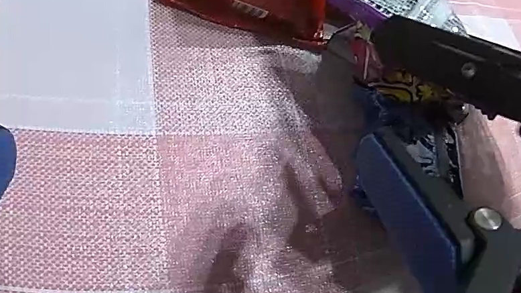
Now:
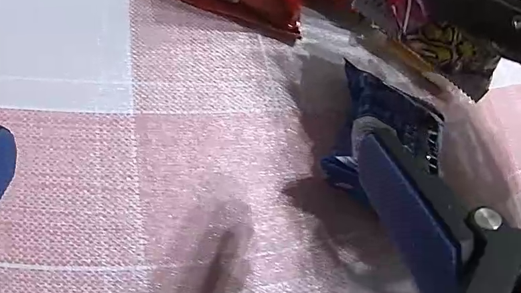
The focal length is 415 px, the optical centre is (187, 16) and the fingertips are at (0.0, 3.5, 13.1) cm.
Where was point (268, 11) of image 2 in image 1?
[293, 29]
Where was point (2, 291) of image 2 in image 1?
out of view
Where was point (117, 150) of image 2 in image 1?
[139, 172]
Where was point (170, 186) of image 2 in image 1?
[193, 209]
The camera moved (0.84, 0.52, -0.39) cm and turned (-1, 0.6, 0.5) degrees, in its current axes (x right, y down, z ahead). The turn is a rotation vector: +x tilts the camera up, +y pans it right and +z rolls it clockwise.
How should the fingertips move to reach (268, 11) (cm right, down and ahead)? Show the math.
Match in image 1: (293, 29)
Lens distortion: too large to triangulate
Depth by eye ≈ 22.1 cm
Right of the camera = (x − centre x) × depth / focal length = (268 − 187) × 22.1 / 415 = 4.3 cm
Down from the camera = (y − centre y) × depth / focal length = (11 − 16) × 22.1 / 415 = -0.3 cm
From the fingertips = (right, down, depth) − fingertips = (4.3, -0.3, 22.1) − (0.0, 3.5, 13.1) = (4.3, -3.8, 9.0) cm
Between the fingers? no
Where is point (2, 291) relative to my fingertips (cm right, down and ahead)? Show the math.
Match in image 1: out of view, so can't triangulate
Depth by eye ≈ 11.6 cm
Right of the camera ≈ -6.8 cm
Down from the camera ≈ 10.1 cm
From the fingertips = (right, down, depth) − fingertips = (-6.8, 10.1, 11.6) − (0.0, 3.5, 13.1) = (-6.8, 6.6, -1.5) cm
Between the fingers? no
